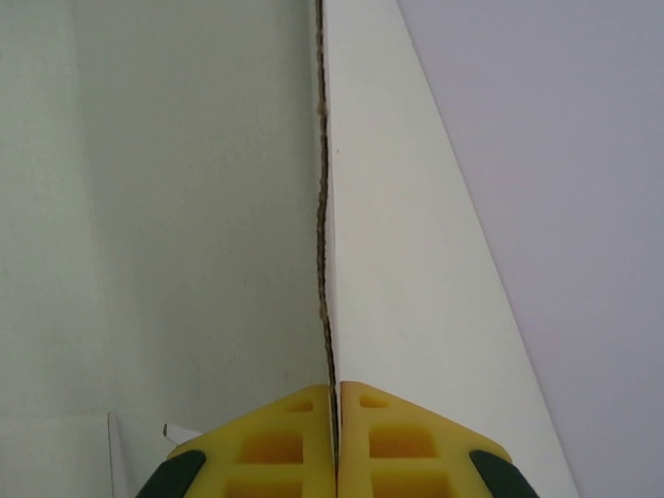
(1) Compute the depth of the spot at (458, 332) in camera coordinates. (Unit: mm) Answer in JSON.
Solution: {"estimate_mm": 395}
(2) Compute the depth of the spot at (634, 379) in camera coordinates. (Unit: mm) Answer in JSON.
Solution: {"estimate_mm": 428}
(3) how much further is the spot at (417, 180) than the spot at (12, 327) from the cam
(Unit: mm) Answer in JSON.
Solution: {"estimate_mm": 253}
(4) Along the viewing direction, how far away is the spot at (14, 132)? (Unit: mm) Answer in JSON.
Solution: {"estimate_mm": 174}
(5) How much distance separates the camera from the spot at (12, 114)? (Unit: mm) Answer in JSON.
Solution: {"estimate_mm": 175}
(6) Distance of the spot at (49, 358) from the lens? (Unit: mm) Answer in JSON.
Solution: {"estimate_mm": 164}
